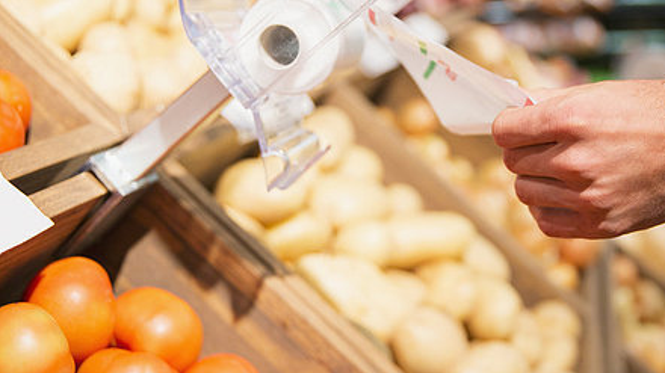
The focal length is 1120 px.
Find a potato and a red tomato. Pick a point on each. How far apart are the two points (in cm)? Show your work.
Potato: pixel (358, 292), depth ≈ 99.1 cm
Red tomato: pixel (15, 357), depth ≈ 70.5 cm
Offset in the image plane ≈ 20.5 cm
Depth offset = 99.1 - 70.5 = 28.6 cm
Distance = sqrt(offset in the image plane^2 + depth offset^2) = sqrt(20.5^2 + 28.6^2) = 35.2 cm
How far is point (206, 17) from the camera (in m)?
0.758
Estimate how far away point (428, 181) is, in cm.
120.2
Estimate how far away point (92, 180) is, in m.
0.792
